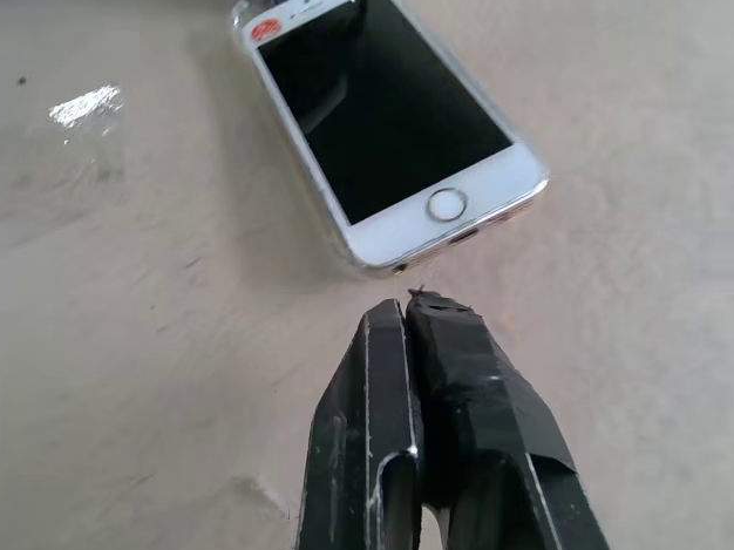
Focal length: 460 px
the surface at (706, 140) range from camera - 0.140 metres
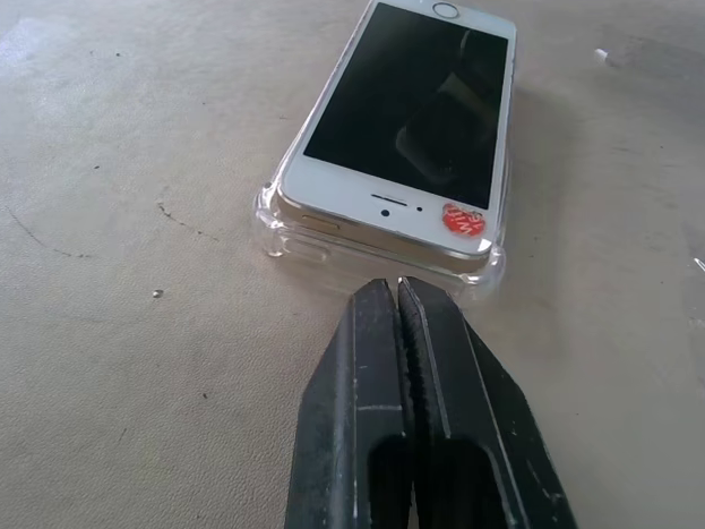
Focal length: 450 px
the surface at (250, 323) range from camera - 0.098 metres
